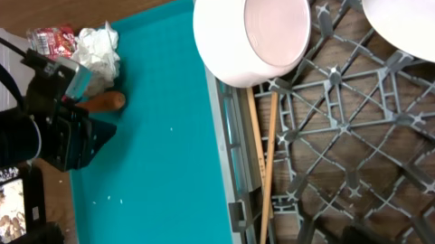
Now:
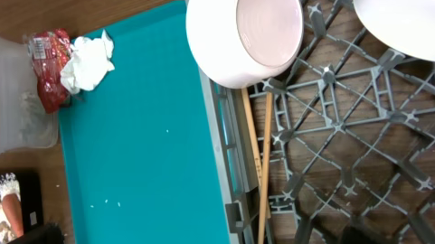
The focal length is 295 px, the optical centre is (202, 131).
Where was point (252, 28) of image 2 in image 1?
[260, 27]
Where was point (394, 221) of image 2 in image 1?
[398, 224]
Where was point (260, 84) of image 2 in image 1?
[266, 84]
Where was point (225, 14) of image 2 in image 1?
[233, 13]
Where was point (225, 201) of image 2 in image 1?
[228, 200]
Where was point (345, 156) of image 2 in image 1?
[349, 158]
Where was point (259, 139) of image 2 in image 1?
[263, 139]
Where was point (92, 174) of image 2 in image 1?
[95, 171]
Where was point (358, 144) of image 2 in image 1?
[363, 145]
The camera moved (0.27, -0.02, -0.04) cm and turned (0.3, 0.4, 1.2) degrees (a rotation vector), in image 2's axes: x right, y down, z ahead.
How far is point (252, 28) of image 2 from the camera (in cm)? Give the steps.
In image 1: (260, 27)
Lens distortion: small
Corrected for the turn = (260, 27) rotated by (-0.3, -0.4, -1.2) degrees = (256, 28)
Parallax in x = 256 - 252 = 4 px, too small to triangulate
Depth ≈ 24.7 cm
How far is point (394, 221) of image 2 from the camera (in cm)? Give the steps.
In image 1: (398, 224)
Lens distortion: small
Corrected for the turn = (398, 224) rotated by (-0.3, -0.4, -1.2) degrees = (397, 221)
Parallax in x = 397 - 394 = 3 px, too small to triangulate
Depth ≈ 30.5 cm
